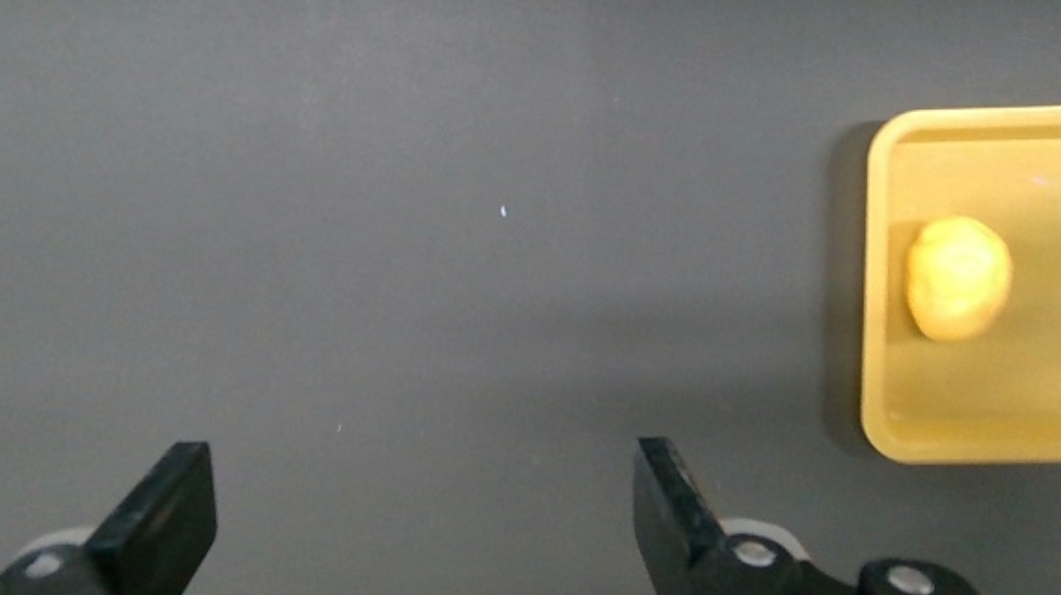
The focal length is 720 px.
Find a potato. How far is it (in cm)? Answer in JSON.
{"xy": [957, 279], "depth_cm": 50.6}
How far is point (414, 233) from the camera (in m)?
0.559
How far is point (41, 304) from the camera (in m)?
0.577
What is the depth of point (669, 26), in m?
0.538
